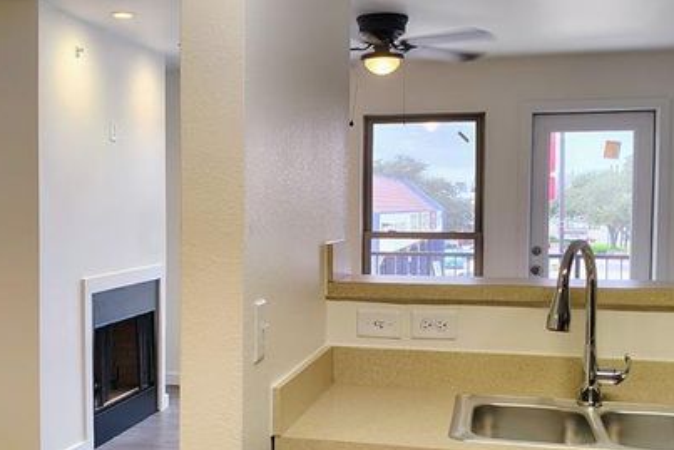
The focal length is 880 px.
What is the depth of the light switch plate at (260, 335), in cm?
182.8
